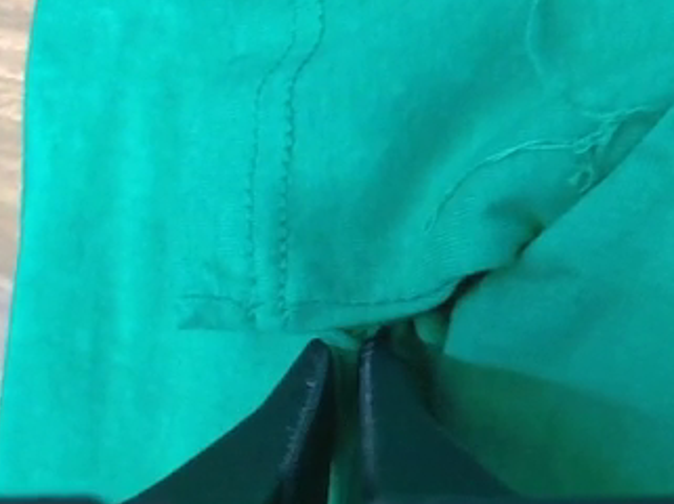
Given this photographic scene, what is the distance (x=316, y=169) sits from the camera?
14.5 cm

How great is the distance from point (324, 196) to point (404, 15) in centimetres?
3.4

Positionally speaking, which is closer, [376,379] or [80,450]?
[376,379]

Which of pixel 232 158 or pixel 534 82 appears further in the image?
pixel 232 158

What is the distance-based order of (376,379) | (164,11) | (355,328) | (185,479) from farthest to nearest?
(164,11) > (355,328) > (376,379) > (185,479)

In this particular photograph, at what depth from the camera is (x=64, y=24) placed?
19.3 cm

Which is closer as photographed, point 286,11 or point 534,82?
point 534,82

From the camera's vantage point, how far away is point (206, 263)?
0.521 feet

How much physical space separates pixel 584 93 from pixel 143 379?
0.113 metres

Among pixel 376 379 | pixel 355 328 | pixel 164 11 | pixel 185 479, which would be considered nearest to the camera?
pixel 185 479

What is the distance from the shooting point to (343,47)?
146 mm

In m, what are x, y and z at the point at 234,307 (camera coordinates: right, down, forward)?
(-0.019, 0.010, 0.155)

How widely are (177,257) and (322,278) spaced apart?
0.040 metres

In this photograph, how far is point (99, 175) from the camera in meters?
0.190

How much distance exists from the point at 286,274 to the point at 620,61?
0.067 metres

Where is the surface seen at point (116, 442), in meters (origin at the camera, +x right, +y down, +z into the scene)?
(-0.050, 0.043, 0.190)

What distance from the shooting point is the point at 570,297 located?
5.07 inches

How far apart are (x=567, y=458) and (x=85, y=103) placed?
0.429ft

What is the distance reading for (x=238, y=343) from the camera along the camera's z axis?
0.169m

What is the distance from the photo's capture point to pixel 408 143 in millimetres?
139

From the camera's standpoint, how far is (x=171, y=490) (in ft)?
0.274

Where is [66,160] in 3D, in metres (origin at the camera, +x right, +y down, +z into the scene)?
(-0.063, -0.021, 0.194)

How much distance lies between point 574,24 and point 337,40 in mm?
42
